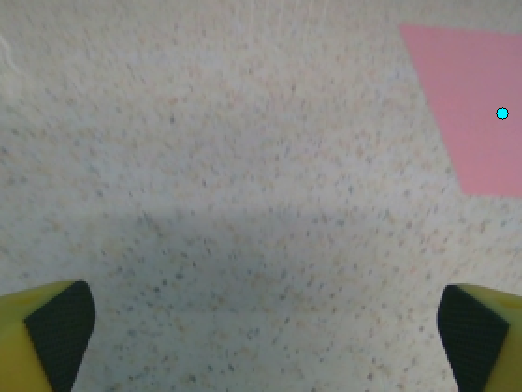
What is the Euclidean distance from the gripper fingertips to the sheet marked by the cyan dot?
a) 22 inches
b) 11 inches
b) 11 inches
